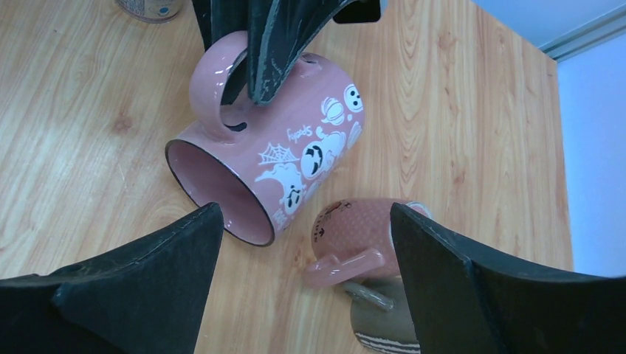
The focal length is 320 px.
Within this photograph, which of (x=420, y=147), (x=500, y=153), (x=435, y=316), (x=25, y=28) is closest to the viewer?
(x=435, y=316)

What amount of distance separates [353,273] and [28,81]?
25.1cm

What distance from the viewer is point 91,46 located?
22.6 cm

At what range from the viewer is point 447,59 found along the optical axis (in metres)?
0.415

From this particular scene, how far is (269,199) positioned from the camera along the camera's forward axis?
169 millimetres

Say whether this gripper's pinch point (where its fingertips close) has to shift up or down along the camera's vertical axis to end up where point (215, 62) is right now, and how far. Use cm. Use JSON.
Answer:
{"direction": "up", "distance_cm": 6.8}

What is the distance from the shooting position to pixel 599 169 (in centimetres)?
47.8

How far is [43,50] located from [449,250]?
10.76 inches

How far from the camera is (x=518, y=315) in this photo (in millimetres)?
60

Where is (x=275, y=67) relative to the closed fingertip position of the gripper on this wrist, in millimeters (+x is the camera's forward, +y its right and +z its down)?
(2, -10, -70)

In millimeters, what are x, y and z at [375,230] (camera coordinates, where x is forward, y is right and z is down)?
(213, 44, 37)

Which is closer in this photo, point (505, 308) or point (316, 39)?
point (505, 308)

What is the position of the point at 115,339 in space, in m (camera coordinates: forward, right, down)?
(0.070, -0.043, 0.036)

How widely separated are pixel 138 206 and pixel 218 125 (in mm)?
112

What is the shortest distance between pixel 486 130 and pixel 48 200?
1.528 feet

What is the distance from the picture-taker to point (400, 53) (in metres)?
0.375

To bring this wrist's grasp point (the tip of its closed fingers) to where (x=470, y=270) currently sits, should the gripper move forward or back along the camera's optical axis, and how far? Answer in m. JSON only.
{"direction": "back", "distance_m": 0.071}

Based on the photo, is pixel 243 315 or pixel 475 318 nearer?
pixel 475 318

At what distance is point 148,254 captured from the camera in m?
0.087

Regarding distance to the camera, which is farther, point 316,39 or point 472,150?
point 472,150

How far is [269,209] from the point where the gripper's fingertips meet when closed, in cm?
2.5

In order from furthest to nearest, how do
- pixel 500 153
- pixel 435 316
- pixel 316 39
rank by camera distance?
pixel 500 153
pixel 316 39
pixel 435 316

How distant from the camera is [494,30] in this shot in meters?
0.483

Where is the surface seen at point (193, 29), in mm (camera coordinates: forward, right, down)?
(264, -97, -122)

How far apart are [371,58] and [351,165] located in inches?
5.14

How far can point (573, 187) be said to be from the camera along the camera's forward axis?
0.496 metres

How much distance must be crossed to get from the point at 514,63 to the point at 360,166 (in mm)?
363
